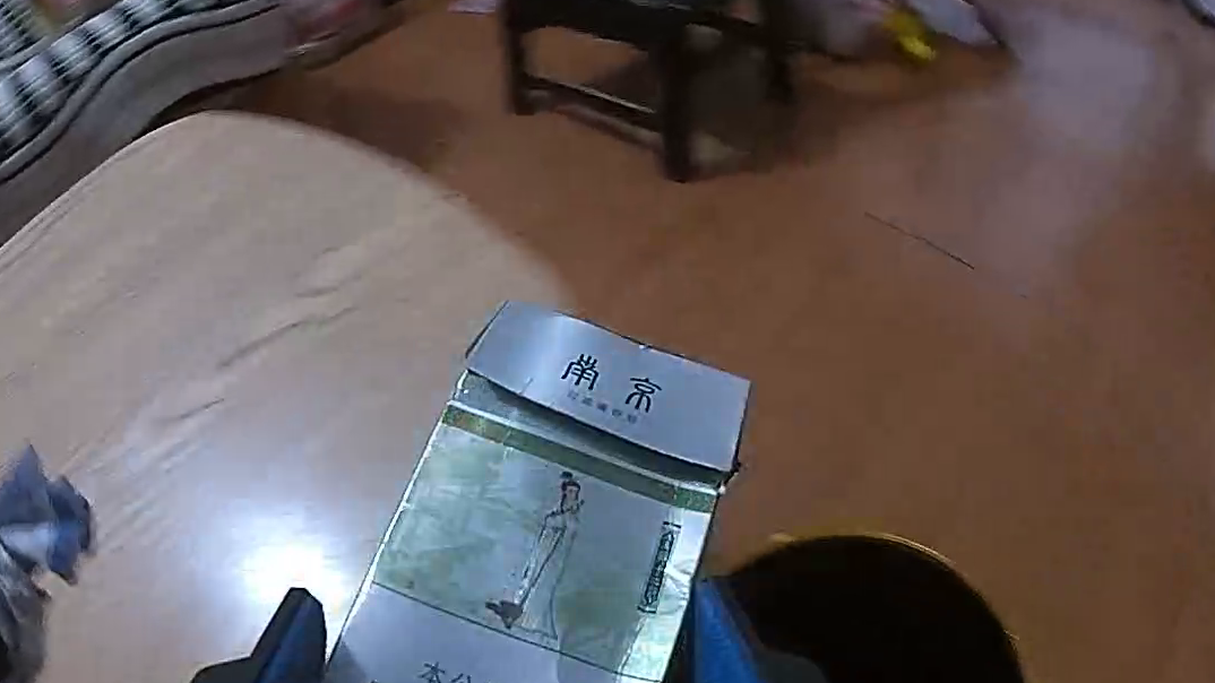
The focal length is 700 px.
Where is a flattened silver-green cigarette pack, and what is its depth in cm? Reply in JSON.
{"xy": [542, 602], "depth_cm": 11.8}
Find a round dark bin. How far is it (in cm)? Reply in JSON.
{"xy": [921, 647], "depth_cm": 38.1}
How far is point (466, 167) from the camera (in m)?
1.11
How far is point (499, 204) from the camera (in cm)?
103.2
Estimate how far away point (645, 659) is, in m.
0.11
